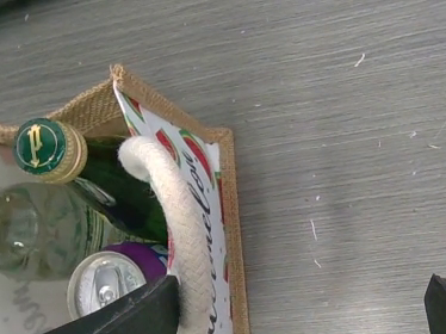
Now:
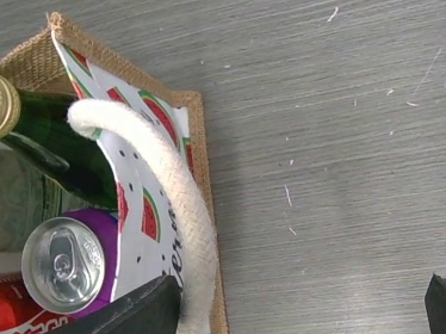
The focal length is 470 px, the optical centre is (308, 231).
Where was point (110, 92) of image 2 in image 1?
[158, 134]
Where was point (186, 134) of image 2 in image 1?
[217, 168]
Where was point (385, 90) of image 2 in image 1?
[409, 132]
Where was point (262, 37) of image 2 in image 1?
[292, 79]
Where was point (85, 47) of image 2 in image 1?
[139, 93]
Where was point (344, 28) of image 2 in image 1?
[370, 73]
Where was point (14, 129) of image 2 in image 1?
[80, 174]
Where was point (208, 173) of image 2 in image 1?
[237, 206]
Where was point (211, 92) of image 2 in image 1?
[242, 129]
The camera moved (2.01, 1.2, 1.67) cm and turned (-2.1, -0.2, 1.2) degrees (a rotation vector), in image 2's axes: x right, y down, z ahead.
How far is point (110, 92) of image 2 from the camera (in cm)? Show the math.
In image 1: (158, 134)
Lens distortion: small
Without the rotation = (158, 134) rotated by (2.1, 0.2, -1.2) degrees = (156, 119)
Shift in x = 156 − 110 = 46 px
Pixels from centre = 156 − 308 = -152 px
Depth = (focal length × move right − pixels from centre × move ahead) / shift = (470 × 2.01 − (-152) × 1.67) / 46 = (944.7 − (-253.84)) / 46 = 1198.54 / 46 = 26.1 cm
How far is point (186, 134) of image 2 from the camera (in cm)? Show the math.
In image 1: (217, 168)
Lens distortion: small
Without the rotation = (217, 168) rotated by (2.1, 0.2, -1.2) degrees = (217, 152)
Shift in x = 217 − 186 = 31 px
Pixels from centre = 217 − 308 = -91 px
Depth = (focal length × move right − pixels from centre × move ahead) / shift = (470 × 2.01 − (-91) × 1.67) / 31 = (944.7 − (-151.97)) / 31 = 1096.67 / 31 = 35.4 cm
